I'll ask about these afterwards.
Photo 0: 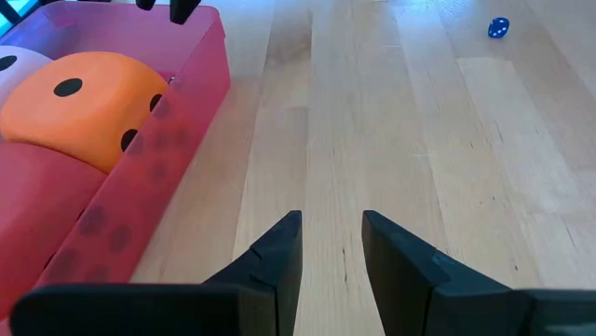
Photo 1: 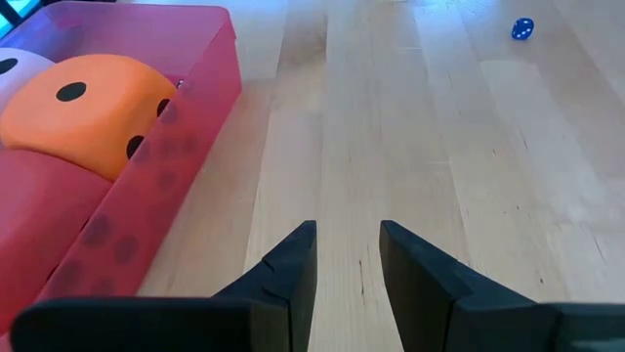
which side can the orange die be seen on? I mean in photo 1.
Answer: left
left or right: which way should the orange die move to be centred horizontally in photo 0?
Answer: right
